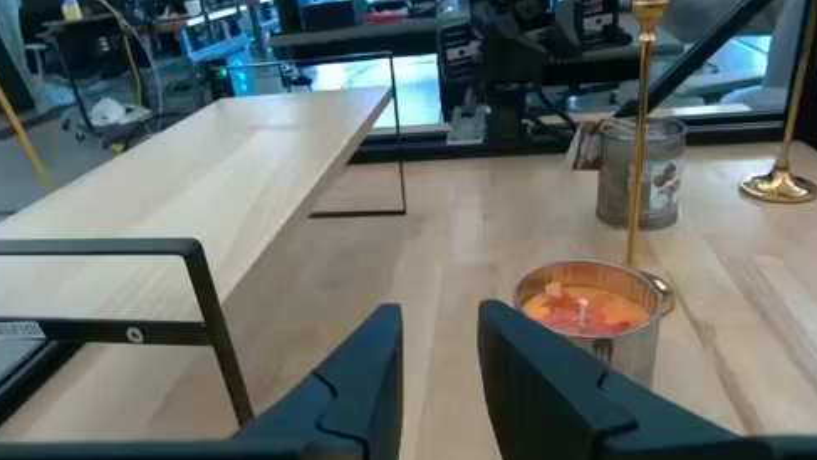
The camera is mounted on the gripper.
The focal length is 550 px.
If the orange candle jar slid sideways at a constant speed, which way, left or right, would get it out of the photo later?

left

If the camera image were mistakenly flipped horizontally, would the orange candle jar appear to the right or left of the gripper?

left

